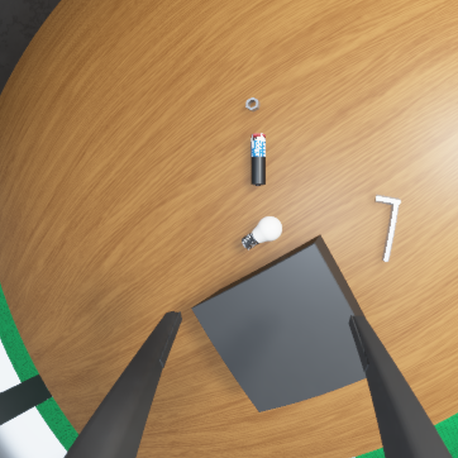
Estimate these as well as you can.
- In this picture, the nut at (252, 100) is left of the gripper or right?
- Left.
- sideways move needed to align with the box at (286, 328), in centimetres?
- Right: 1.6 cm.
- Does the ray from the fingers go within 3.2 cm of the battery at (258, 158)?
- No.
- Range to the box at (286, 328), in centimetres?
- 20.1 cm.
- Does the hand's line of travel pass the bulb at (263, 232) at a distance of 3 cm or less?
- Yes.
- How much lateral travel brings the tool tip in line with the hex key at (391, 223), in centimetres?
- Right: 11.4 cm.
- Report fingertip-to-spot at (233, 170) range. Report lengths in centimetres.
- 18.7 cm.
